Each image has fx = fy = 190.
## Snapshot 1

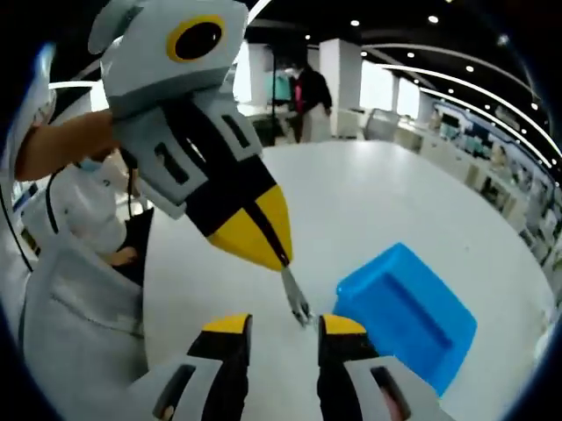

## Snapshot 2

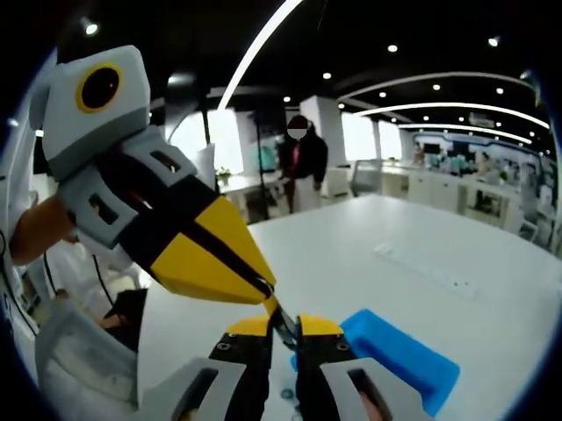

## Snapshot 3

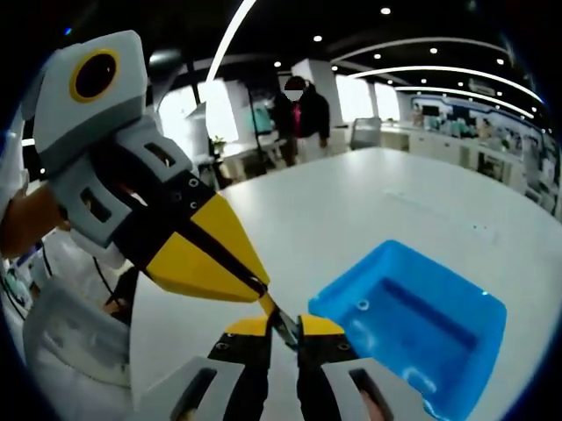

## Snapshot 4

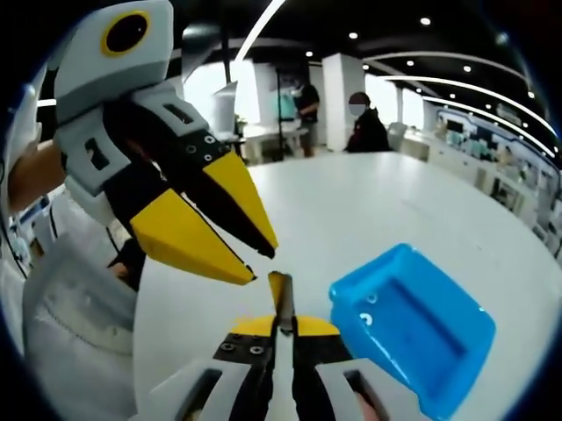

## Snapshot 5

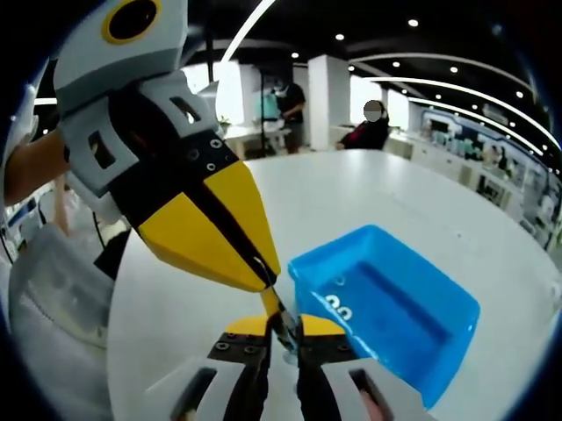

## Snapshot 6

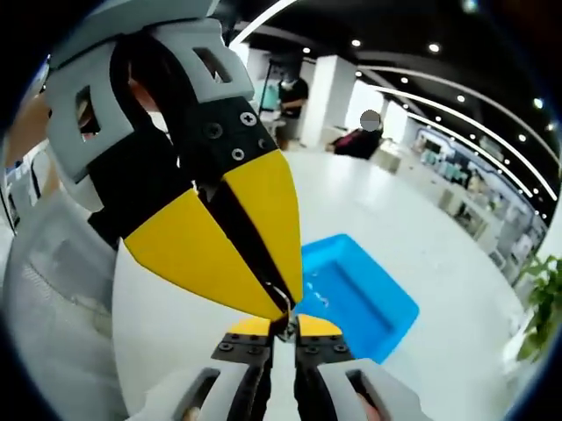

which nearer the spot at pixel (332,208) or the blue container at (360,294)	The blue container at (360,294).
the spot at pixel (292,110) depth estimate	204 centimeters.
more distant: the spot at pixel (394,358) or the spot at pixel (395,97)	The spot at pixel (395,97).
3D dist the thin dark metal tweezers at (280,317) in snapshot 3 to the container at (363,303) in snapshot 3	14 centimeters.
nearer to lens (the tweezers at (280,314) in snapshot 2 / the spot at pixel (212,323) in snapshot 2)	The tweezers at (280,314) in snapshot 2.
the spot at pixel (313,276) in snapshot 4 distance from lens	25 centimeters.
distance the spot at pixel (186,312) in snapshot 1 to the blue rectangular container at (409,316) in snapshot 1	29 centimeters.
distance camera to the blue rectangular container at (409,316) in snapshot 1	18 centimeters.
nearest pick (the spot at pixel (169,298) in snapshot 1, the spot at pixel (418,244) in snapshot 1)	The spot at pixel (169,298) in snapshot 1.
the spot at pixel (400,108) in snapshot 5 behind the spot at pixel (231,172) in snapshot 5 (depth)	341 centimeters.
